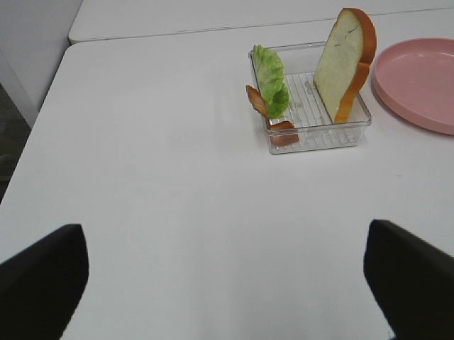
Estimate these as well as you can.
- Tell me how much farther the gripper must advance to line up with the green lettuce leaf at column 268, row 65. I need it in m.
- about 0.412 m
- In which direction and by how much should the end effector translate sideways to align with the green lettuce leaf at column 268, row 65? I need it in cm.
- 6.7 cm to the right
